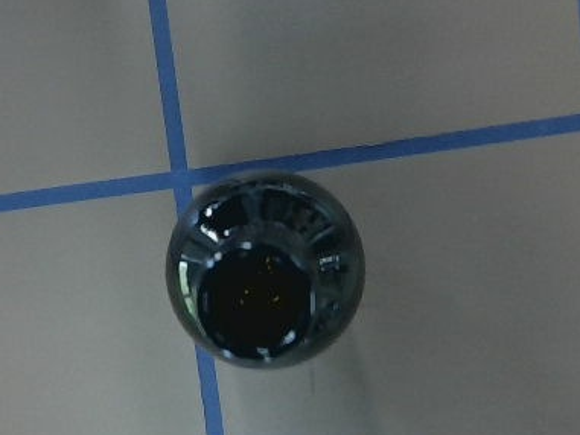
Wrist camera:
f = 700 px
For this image, determine the depth of pixel (430,28). In metres, please. Number only. Answer: 0.404
Pixel (430,28) from pixel (156,183), distance? In metres, please. Number only. Answer: 0.178
What is the distance between the camera and pixel (489,388)? In metres, please. Number only. Answer: 0.403
From where this photo was taken, how far away is pixel (259,44)? In metres, please. Number only. Answer: 0.401
Estimate how far from the lens pixel (156,183) is. In metres, please. Number only. Answer: 0.398
